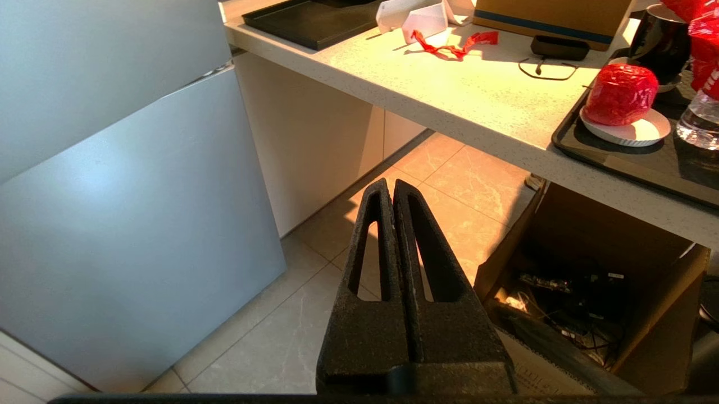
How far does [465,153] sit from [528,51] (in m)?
1.15

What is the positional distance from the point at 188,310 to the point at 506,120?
0.95 metres

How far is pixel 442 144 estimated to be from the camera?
6.061 ft

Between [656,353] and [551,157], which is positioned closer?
[551,157]

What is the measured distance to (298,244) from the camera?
140.9 cm

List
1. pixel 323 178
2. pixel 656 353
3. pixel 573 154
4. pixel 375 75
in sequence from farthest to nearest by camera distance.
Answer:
pixel 323 178 > pixel 656 353 > pixel 375 75 > pixel 573 154

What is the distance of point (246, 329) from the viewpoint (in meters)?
1.18

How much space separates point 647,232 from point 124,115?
136.1 cm

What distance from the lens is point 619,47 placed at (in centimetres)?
65.2

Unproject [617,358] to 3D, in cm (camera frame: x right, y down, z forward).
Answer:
(75.3, 45.7, 104.6)

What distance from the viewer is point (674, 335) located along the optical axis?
893 millimetres

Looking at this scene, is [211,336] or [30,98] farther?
[211,336]

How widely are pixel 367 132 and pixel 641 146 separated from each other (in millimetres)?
1039

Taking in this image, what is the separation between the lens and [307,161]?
1.23 metres

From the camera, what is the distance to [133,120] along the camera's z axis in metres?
0.68

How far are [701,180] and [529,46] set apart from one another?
39.4 centimetres

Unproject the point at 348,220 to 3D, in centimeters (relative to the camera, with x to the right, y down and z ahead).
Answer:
(-4.6, 7.2, 148.2)

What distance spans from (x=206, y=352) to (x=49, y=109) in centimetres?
82.9

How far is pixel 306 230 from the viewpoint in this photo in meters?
1.46

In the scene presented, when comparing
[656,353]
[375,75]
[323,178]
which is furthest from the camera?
[323,178]

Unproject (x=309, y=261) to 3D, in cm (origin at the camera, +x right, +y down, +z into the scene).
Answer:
(-18.8, 21.9, 135.9)

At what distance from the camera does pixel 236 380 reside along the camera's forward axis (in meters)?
1.07

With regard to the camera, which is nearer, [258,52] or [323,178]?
[258,52]
